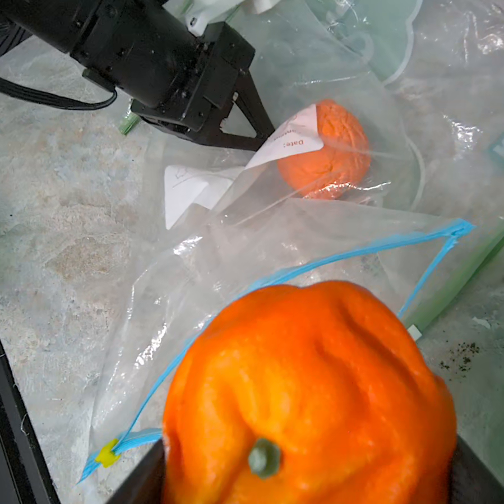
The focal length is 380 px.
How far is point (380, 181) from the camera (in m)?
0.303
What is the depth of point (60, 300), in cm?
31.3
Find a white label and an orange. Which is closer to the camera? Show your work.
White label: pixel (294, 138), depth ≈ 25.3 cm
Orange: pixel (309, 423), depth ≈ 7.3 cm
Depths: 7.3 < 25.3
Closer: orange
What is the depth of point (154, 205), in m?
0.335
